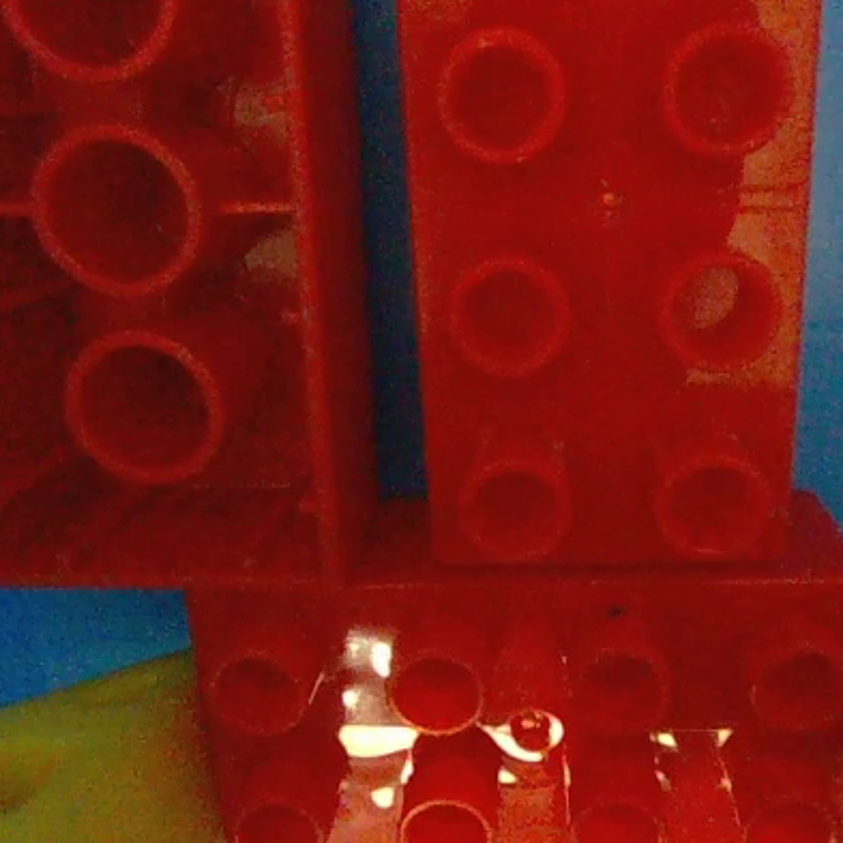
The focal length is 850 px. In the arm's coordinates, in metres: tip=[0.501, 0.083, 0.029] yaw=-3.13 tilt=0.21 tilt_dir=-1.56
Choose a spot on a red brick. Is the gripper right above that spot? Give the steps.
Red brick: at (533, 715)
Going straight down, the gripper lands at: (535, 691)
Error right in the picture ≈ 0.000 m
Error up in the picture ≈ 0.005 m (measured in the arm's xy plane; from this camera angle, the point appears below the landing spot)
Picture right, in the arm's axes = (cos(yaw), sin(yaw)) = (cos(-3.13), sin(-3.13)) = (-1.000, -0.012)
Picture up, in the arm's axes = (-sin(yaw), cos(yaw)) = (0.012, -1.000)
Move = error right × picture right + error up × picture up = 0.000 × (-1.000, -0.012) + 0.005 × (0.012, -1.000) = (0.000, -0.005) m
Target = tip + move = (0.501, 0.083) + (0.000, -0.005) = (0.501, 0.078) m
Distance to move = √(0.000² + (-0.005)²) = 0.005 m
Lined up (within 0.02 m)? 0.005 < 0.02, so yes
